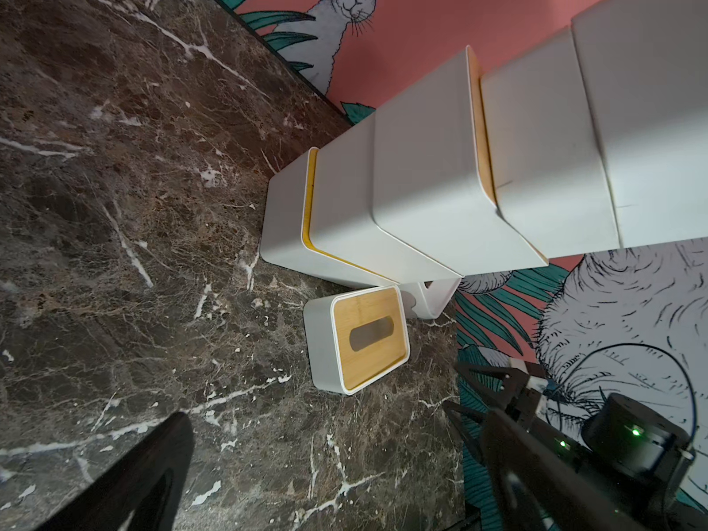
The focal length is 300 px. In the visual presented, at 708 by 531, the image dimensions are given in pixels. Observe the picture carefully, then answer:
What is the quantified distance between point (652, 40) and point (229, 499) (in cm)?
48.8

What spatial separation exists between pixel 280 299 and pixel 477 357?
0.64 m

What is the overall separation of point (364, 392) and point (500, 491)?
1.441 feet

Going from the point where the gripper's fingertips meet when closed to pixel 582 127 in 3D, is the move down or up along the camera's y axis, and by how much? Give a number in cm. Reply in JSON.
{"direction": "up", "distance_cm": 12.8}

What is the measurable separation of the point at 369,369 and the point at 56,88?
0.46 meters

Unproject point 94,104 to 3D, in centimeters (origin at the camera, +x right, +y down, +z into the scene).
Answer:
(-25.7, -14.9, 27.2)

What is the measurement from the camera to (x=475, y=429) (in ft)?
1.68

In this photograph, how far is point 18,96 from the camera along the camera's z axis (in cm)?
23.1

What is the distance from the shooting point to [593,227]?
0.805 feet

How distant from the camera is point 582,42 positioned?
0.20 meters

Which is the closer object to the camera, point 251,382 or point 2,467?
point 2,467

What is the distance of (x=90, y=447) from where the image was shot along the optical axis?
0.24 meters

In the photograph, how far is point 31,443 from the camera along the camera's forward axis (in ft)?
0.70

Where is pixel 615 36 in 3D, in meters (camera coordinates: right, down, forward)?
(0.159, -0.131, 0.190)

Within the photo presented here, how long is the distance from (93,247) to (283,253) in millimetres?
184

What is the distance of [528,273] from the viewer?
81.8 cm

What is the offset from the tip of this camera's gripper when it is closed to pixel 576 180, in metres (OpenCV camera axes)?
(0.145, -0.098, 0.098)

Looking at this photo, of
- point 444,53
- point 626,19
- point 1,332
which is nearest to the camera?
point 626,19

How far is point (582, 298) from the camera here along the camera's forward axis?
28.69 inches

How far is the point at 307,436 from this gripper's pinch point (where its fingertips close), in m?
0.36

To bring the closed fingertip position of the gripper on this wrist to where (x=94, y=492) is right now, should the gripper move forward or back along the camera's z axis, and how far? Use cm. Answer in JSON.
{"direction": "back", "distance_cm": 3.5}

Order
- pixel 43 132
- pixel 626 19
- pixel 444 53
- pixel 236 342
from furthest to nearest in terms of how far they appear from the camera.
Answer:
pixel 444 53 > pixel 236 342 > pixel 43 132 > pixel 626 19

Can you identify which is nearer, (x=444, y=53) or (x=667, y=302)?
(x=444, y=53)

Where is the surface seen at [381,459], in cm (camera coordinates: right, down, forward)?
(4.3, 30.4, 51.4)

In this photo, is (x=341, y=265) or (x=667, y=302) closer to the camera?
(x=341, y=265)

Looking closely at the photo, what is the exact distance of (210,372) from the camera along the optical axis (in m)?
0.32

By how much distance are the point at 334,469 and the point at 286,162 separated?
0.43 meters
